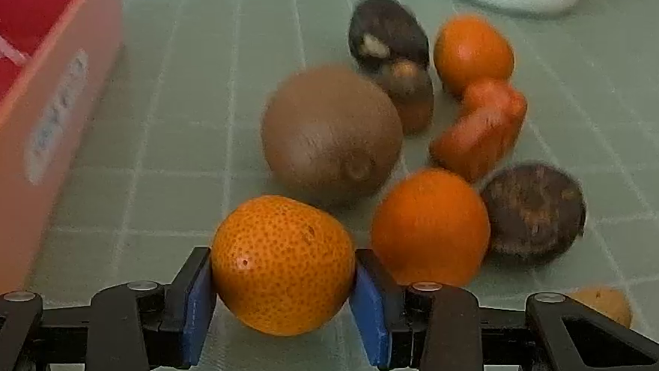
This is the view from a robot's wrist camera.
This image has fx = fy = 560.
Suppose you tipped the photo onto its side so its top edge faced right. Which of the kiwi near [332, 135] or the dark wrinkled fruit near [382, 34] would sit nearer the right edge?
the dark wrinkled fruit
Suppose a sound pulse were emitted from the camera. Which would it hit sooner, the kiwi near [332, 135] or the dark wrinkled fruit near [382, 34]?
the kiwi
